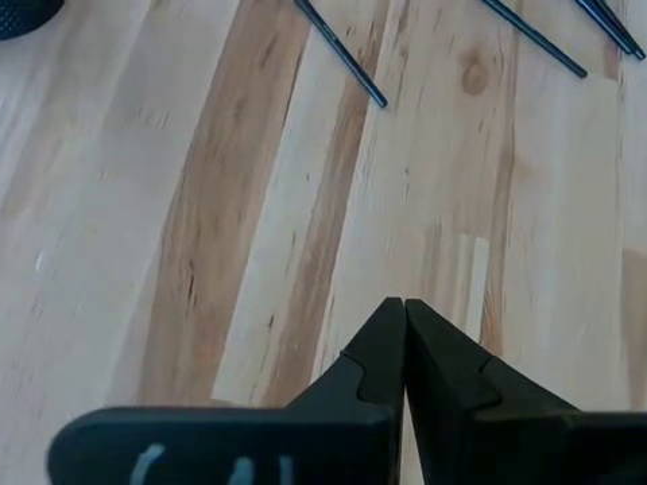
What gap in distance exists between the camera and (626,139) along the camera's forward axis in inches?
11.14

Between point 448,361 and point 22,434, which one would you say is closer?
point 448,361

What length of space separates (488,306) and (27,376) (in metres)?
0.224

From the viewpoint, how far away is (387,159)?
0.824ft

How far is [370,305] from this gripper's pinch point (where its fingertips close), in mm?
122

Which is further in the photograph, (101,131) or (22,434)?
(101,131)

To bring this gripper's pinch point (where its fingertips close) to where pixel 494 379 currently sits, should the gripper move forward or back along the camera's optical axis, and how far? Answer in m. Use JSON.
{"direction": "back", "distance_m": 0.044}

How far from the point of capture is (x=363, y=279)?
0.760 feet

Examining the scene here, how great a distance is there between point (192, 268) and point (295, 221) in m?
0.057

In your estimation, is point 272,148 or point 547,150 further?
point 547,150

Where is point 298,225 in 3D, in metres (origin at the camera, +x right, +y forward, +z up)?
(-0.013, 0.234, 0.009)

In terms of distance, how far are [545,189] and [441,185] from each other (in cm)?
7.1

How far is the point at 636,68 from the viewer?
0.987 ft

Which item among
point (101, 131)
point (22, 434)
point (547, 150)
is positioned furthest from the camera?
point (547, 150)

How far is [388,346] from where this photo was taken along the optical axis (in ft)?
0.251

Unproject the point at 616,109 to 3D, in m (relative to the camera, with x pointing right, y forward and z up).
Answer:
(0.207, 0.288, 0.094)

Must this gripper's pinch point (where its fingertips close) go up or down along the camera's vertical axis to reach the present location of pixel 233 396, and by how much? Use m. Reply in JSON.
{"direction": "down", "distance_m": 0.052}

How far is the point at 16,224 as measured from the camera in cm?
21.5

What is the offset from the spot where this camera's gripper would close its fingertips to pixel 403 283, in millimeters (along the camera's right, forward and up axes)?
(22, 127, -2)

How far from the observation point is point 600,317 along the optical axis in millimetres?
247

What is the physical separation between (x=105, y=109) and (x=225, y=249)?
0.094 metres

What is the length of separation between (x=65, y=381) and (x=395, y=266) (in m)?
0.163

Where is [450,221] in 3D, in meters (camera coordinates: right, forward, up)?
(0.074, 0.248, 0.012)

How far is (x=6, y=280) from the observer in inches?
8.19

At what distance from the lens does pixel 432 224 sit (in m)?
0.246

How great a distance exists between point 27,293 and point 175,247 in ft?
0.212

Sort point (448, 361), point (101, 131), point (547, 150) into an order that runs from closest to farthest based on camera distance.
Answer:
point (448, 361), point (101, 131), point (547, 150)
